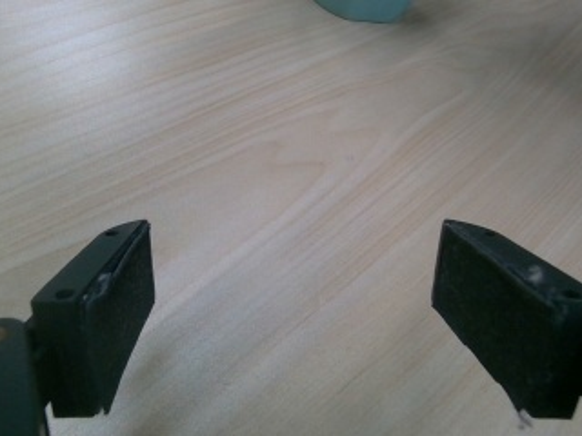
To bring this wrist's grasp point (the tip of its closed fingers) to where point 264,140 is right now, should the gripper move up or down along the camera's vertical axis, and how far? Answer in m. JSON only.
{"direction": "up", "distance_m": 0.043}

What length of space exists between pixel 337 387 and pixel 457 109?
16.9cm

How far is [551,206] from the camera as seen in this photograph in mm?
204

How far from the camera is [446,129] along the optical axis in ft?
0.711

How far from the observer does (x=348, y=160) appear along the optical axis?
188mm

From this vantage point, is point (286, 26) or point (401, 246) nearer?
point (401, 246)

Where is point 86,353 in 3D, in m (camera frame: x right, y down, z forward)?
(-0.034, 0.022, 0.062)

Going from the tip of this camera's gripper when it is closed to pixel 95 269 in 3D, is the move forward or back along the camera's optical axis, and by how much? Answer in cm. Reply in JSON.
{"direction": "back", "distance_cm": 4.4}

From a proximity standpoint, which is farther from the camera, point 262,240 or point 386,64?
point 386,64

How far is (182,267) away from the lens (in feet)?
0.466

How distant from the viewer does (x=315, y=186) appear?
176 mm

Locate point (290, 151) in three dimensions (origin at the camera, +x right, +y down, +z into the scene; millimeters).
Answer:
(-1, -31, 183)

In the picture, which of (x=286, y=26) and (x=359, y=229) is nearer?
(x=359, y=229)

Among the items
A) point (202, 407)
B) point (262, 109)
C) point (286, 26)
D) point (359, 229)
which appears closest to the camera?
point (202, 407)

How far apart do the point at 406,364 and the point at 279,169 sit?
0.092m

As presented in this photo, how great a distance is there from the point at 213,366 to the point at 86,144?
10.6 centimetres

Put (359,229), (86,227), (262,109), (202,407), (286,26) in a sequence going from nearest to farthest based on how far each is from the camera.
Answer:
1. (202,407)
2. (86,227)
3. (359,229)
4. (262,109)
5. (286,26)

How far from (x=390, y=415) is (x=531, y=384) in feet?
0.234

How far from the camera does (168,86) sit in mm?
187

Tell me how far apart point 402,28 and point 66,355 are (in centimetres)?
26.9

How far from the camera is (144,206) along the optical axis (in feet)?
0.495

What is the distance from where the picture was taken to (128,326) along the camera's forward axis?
3.11 inches

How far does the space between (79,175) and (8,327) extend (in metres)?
0.105

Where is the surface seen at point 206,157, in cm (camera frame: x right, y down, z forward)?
(-3.7, -2.7, 17.1)

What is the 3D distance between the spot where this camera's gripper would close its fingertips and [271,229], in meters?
0.046

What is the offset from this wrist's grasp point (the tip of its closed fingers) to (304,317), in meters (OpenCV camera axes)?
(0.006, 0.028, 0.029)

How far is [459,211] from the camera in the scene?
0.615 feet
